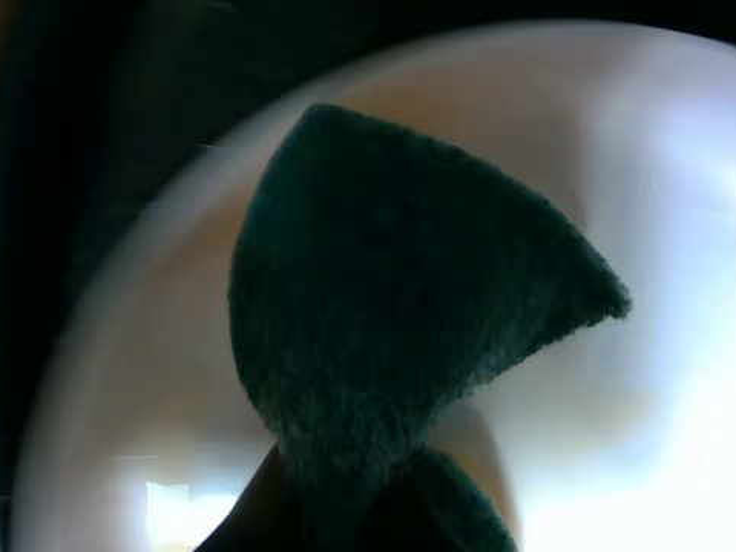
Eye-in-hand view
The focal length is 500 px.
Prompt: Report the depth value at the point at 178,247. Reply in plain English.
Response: Approximately 9.9 centimetres.

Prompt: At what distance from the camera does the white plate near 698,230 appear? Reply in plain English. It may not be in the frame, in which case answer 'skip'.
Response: Roughly 11.1 centimetres.

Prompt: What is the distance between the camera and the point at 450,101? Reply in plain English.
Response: It's roughly 10.2 centimetres from the lens.

